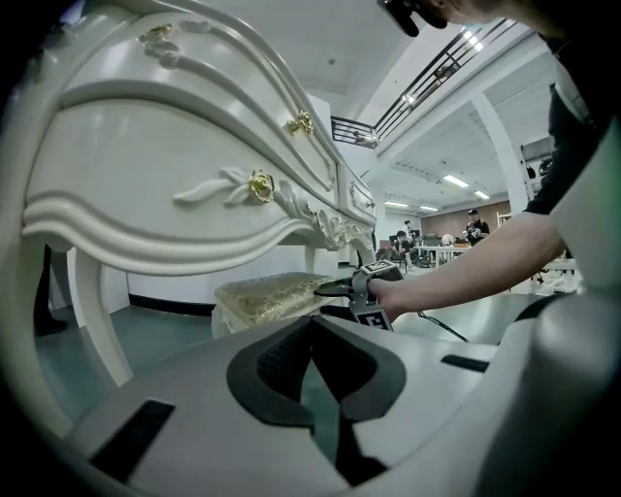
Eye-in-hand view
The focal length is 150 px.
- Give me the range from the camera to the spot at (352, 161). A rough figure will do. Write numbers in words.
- Ten feet.
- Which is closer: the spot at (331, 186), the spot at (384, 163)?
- The spot at (331, 186).
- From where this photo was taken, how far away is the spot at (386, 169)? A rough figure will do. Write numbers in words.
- Ten feet.
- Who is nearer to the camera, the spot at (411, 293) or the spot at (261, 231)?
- The spot at (261, 231).
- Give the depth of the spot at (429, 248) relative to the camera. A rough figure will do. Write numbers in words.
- Fourteen feet.
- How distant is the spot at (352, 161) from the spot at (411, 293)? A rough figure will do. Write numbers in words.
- Twelve feet.
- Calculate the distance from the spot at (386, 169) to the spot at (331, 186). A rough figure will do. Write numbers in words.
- Twelve feet.
